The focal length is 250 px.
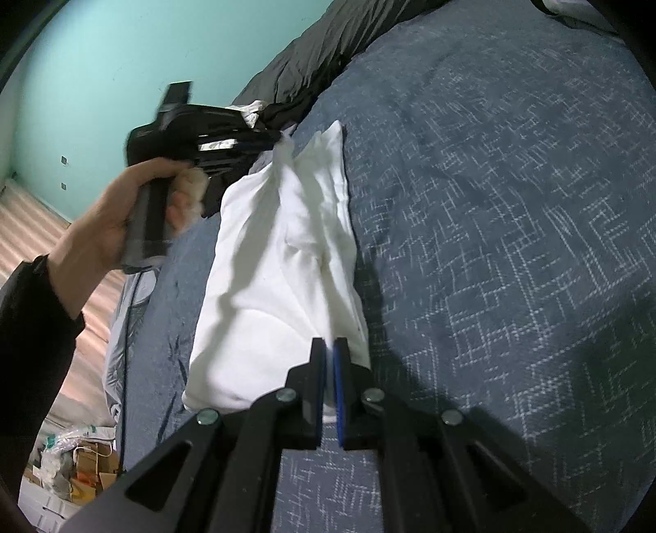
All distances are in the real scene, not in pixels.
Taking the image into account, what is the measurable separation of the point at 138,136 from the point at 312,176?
0.179m

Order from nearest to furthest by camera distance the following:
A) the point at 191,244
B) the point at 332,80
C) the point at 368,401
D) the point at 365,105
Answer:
the point at 368,401 → the point at 365,105 → the point at 332,80 → the point at 191,244

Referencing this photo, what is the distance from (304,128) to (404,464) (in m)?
0.497

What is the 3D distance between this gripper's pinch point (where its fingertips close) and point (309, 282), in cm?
4.4

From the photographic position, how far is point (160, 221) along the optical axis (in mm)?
176

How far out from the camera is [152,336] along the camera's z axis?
60.0 cm

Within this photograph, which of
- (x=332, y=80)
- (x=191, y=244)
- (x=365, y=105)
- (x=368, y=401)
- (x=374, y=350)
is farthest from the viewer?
(x=191, y=244)

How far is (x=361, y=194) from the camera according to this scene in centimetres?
19.6

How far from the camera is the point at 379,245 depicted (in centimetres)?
16.0

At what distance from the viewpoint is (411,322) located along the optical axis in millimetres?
119

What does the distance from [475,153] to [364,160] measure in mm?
111

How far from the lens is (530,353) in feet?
0.221

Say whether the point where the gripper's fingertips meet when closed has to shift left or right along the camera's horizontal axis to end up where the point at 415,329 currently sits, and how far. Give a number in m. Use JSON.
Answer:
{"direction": "right", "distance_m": 0.041}

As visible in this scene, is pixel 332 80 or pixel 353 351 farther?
pixel 332 80

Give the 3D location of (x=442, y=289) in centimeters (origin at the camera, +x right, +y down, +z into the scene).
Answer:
(5.5, 0.4, 11.2)

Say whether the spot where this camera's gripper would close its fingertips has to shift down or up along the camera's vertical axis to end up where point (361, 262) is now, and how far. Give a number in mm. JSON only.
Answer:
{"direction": "up", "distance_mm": 49}

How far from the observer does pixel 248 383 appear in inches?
6.49

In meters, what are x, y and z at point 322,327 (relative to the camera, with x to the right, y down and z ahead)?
(-0.003, 0.024, 0.132)

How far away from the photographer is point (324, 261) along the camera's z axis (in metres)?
0.160

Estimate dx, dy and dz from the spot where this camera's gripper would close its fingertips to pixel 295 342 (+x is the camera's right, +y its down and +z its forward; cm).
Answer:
(-2.2, 0.2, 3.0)

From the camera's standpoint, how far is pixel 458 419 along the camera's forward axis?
0.061 meters

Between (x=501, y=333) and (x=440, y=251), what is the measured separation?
0.183ft

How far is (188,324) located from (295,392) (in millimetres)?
370

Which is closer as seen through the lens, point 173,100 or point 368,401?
point 368,401

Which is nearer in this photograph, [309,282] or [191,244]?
[309,282]

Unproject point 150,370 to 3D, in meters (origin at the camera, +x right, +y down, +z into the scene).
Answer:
(-0.436, 0.219, 0.481)

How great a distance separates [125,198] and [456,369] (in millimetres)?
256
